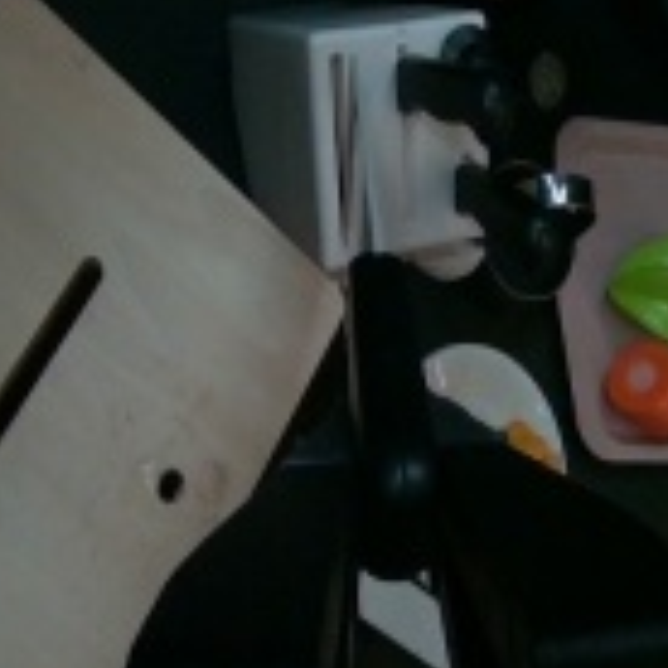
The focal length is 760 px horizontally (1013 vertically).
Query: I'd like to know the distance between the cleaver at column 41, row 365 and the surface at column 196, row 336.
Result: 5.1 cm
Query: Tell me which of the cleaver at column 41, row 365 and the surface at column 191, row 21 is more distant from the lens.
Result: The surface at column 191, row 21
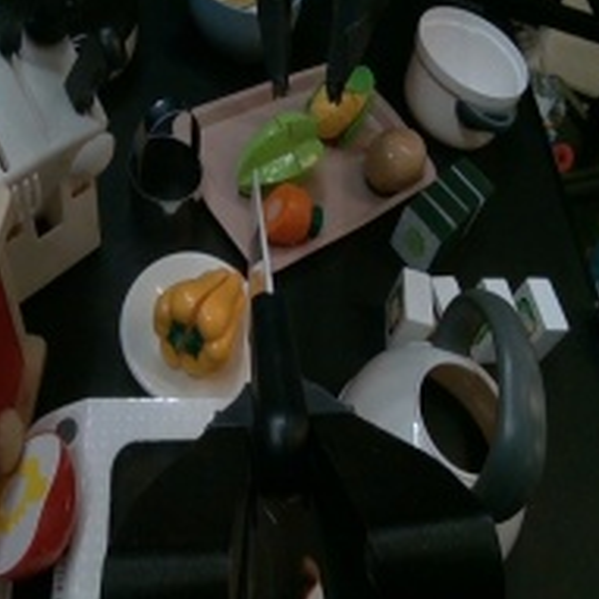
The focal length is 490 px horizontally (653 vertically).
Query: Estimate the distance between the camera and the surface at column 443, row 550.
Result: 7.3 cm
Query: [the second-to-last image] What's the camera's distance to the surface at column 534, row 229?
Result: 23.8 cm
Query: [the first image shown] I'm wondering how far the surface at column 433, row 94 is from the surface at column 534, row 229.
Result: 4.6 cm
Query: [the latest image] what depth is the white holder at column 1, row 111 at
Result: 23.0 cm
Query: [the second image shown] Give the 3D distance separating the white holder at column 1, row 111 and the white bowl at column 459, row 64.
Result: 40.1 cm
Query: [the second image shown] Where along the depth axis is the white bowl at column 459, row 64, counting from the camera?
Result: 48.3 cm
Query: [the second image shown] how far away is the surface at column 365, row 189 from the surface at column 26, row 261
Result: 27.4 cm
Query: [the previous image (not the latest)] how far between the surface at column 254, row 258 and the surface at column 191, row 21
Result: 17.3 cm
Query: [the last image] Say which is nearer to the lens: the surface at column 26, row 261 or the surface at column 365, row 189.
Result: The surface at column 26, row 261
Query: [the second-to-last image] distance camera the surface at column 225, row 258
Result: 25.9 cm
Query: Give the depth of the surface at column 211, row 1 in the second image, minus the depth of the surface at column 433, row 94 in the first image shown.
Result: 19.7 cm
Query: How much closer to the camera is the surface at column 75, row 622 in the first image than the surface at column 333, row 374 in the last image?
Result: 11.5 cm
